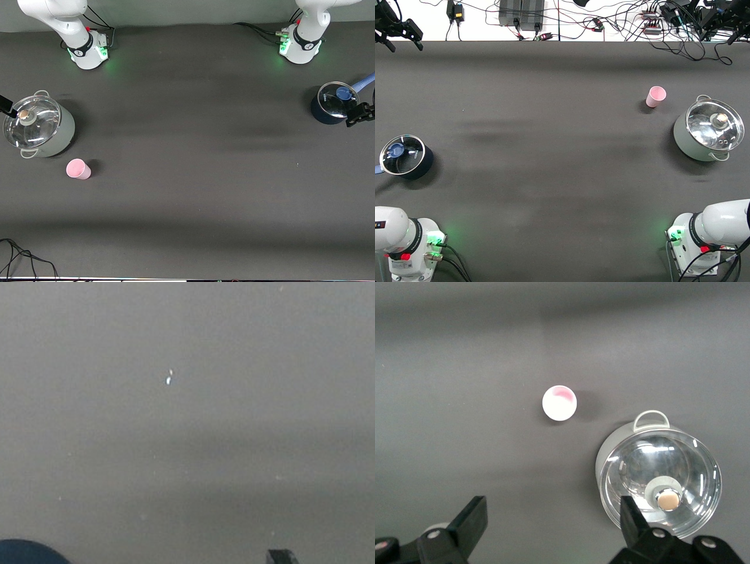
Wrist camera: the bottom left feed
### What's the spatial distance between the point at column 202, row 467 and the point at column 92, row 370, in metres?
Approx. 0.157 m.

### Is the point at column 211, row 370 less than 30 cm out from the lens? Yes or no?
No.

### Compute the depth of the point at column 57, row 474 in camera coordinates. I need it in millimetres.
Approx. 533 mm.

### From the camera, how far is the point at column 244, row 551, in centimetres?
Approx. 57.6 cm.

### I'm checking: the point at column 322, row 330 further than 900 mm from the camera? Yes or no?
No.

